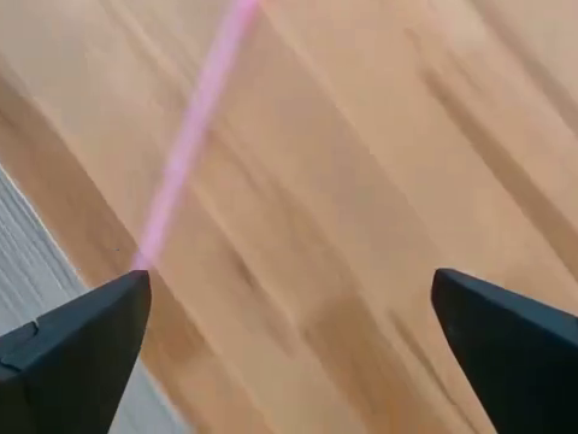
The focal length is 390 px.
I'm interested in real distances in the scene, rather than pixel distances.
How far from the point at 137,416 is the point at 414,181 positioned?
19.7 centimetres

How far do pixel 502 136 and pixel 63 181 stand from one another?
0.238m

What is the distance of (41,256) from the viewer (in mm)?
213

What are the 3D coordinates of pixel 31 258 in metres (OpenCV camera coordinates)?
(-0.148, 0.024, 0.213)

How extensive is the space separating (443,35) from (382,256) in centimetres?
11.8

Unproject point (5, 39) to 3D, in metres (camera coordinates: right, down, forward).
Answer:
(-0.167, -0.105, 0.216)

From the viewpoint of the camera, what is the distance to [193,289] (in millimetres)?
210

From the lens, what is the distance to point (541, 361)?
7.5 cm

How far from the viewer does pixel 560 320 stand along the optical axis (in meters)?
0.077

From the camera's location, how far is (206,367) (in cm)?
20.9

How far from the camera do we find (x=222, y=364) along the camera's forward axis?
209mm

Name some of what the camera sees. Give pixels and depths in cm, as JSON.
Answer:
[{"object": "pink stick", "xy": [188, 144], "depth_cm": 21.1}]

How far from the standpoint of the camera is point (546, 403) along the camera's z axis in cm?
7.4

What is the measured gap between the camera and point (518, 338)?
0.080 m

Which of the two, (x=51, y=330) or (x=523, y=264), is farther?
(x=523, y=264)

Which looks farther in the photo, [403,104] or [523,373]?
[403,104]

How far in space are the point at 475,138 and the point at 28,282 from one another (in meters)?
0.256
